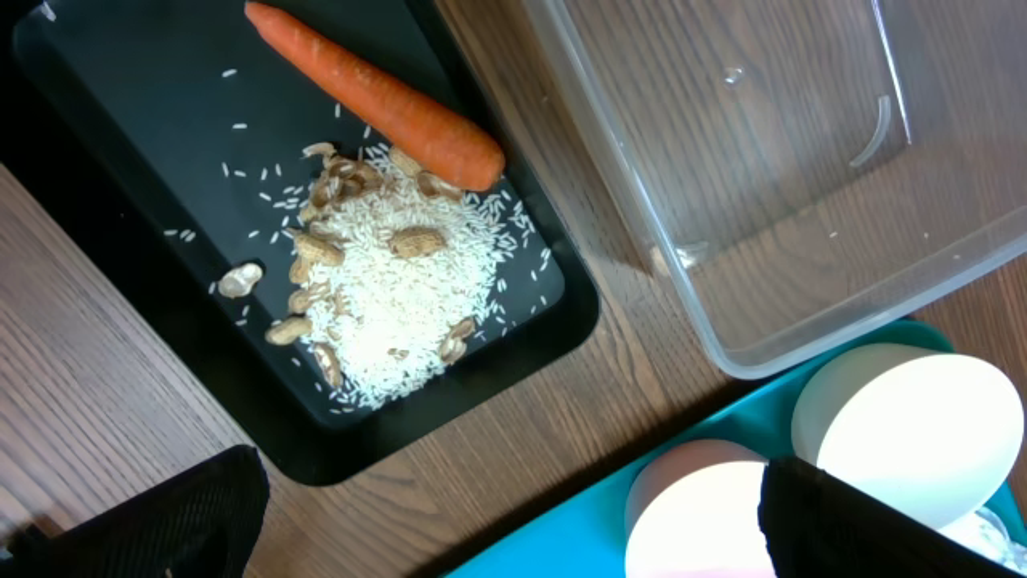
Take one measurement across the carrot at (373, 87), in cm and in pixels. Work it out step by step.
True size ≈ 2.2 cm
Opposite edges: (357, 114), (384, 72)
Apparent size = sqrt((384 - 357)^2 + (114 - 72)^2) = 50 px
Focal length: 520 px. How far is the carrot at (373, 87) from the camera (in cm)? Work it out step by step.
Depth = focal length * true size / apparent size = 520 * 2.2 / 50 = 22.9 cm
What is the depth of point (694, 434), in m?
0.32
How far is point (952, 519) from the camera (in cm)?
30.8
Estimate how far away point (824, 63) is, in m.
0.27
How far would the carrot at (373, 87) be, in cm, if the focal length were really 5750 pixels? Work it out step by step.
Depth = focal length * true size / apparent size = 5750 * 2.2 / 50 = 253.0 cm
